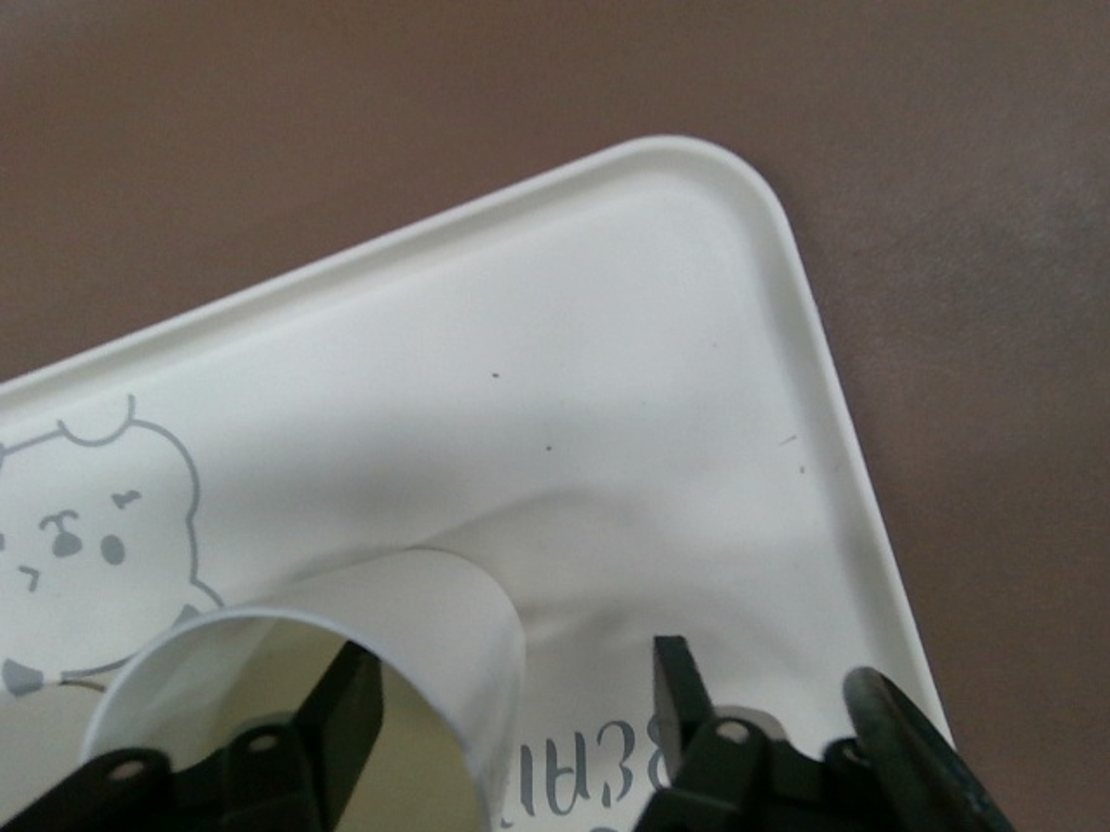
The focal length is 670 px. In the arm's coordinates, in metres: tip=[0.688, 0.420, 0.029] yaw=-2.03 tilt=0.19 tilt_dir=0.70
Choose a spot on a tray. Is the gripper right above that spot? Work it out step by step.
Tray: at (573, 347)
Where the gripper would land: (514, 662)
Error right in the image ≈ 0.011 m
Error up in the image ≈ 0.079 m
Image right, in the arm's axes = (cos(yaw), sin(yaw)) = (cos(-2.03), sin(-2.03)) = (-0.443, -0.896)
Image up, in the arm's axes = (-sin(yaw), cos(yaw)) = (0.896, -0.443)
Move = error right × image right + error up × image up = 0.011 × (-0.443, -0.896) + 0.079 × (0.896, -0.443) = (0.066, -0.045) m
Target = tip + move = (0.688, 0.420) + (0.066, -0.045) = (0.754, 0.375) m
Length of the move = √(0.066² + (-0.045)²) = 0.080 m
Lined up (within 0.02 m)? 0.080 ≥ 0.02, so no
